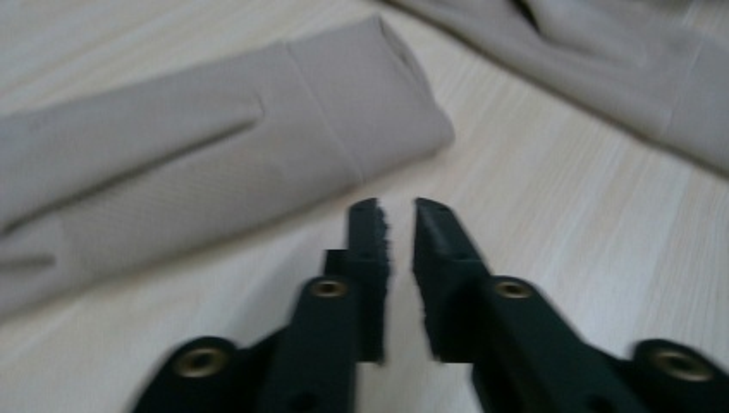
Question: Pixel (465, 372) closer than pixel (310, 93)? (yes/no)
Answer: yes

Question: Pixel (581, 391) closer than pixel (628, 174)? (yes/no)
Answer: yes

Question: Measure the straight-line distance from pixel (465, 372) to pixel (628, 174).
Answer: Around 4.7 inches.

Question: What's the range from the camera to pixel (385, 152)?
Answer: The camera is 6.3 inches from pixel (385, 152).

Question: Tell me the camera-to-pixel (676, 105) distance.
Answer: Depth: 7.1 inches.

